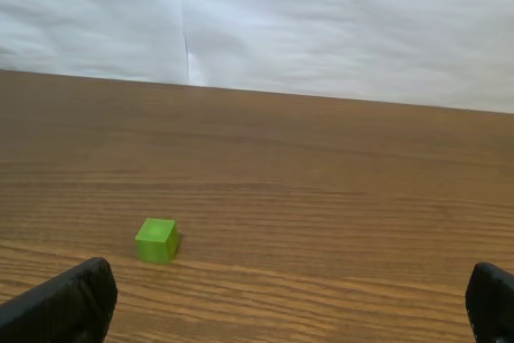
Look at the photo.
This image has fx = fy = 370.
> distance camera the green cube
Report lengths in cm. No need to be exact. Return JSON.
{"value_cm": 31}
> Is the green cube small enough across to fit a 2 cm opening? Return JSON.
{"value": false}
